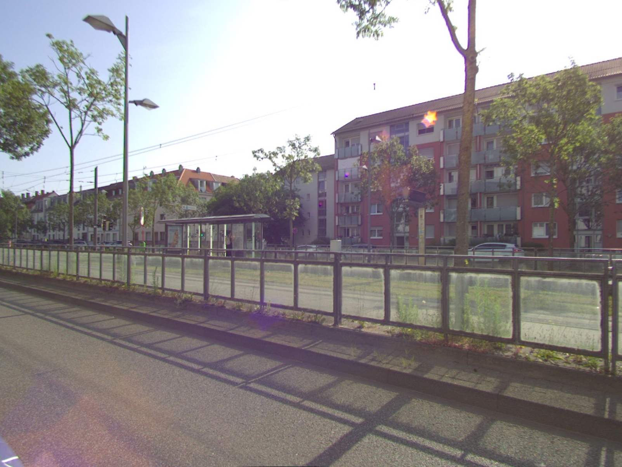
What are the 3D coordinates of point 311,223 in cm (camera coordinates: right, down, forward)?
(12, -140, 5602)

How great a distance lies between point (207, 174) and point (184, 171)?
5207 millimetres

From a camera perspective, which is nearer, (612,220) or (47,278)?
(47,278)

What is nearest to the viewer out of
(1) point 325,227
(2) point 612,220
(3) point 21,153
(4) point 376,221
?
(3) point 21,153

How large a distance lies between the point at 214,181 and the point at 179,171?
7.11 metres

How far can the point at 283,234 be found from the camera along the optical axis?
53.3 metres

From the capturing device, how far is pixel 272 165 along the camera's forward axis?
20.8m

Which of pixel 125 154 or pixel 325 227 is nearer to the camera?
pixel 125 154

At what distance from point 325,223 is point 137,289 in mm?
46733

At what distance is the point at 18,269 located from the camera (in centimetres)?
1332

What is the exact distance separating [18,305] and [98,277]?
187cm

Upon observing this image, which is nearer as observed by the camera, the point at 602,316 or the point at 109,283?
the point at 602,316

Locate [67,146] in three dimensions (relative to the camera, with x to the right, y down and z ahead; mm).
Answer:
(-7971, -2769, 12222)

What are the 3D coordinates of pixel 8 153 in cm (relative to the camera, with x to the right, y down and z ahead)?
(-1566, -404, 1910)

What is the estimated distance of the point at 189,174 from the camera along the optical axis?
69665mm

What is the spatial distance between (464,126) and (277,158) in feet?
56.1

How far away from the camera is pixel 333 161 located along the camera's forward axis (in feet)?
185

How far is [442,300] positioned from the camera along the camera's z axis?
9.57 metres

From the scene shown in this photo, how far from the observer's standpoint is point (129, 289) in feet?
27.7

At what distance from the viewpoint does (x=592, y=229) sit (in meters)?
32.7

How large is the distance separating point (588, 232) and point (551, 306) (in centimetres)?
2954

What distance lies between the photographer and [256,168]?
38.5 metres

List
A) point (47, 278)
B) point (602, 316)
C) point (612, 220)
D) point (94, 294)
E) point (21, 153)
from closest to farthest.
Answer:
point (602, 316) → point (94, 294) → point (47, 278) → point (21, 153) → point (612, 220)
